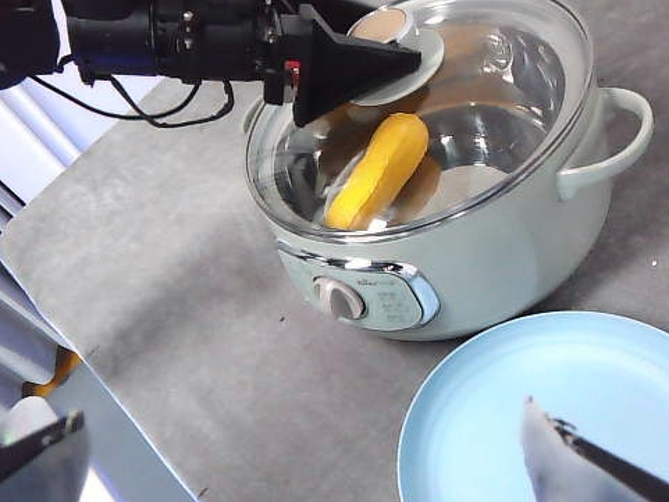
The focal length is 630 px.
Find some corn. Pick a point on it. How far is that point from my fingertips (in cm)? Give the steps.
Where the fingertips would meet: at (310, 429), depth ≈ 13.4 cm
Corn: at (376, 171), depth ≈ 47.8 cm
Ahead = object depth − fingertip depth = 47.8 − 13.4 = 34.4 cm
Right of the fingertips ≈ 4.9 cm
Down from the fingertips ≈ -13.0 cm
Straight-line distance = √(ahead² + right² + down²) = √(34.4² + 4.9² + (-13.0)²) = 37.1 cm
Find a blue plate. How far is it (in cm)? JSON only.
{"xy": [495, 456], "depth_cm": 40.2}
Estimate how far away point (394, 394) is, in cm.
46.2
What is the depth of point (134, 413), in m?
0.55
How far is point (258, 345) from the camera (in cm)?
54.2
